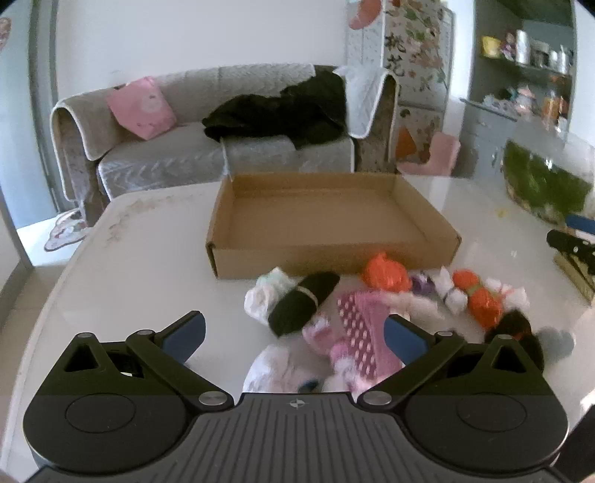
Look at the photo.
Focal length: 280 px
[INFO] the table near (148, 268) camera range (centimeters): 34
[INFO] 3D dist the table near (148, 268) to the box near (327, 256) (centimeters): 24
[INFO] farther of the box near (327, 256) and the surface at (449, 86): surface at (449, 86)
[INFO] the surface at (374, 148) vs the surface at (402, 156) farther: surface at (402, 156)
